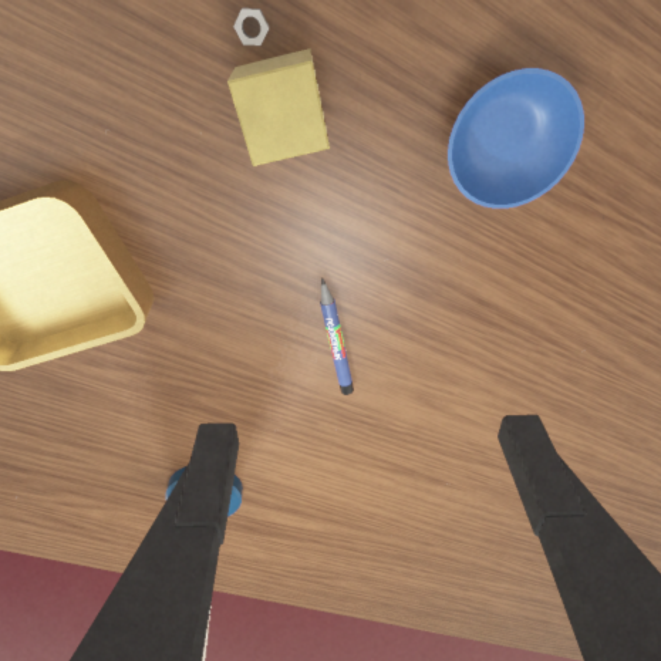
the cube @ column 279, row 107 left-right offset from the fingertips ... 3.6 centimeters left
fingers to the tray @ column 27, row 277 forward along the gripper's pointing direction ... 29.2 centimeters
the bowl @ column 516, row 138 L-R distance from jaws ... 13.7 centimeters right
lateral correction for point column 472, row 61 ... right
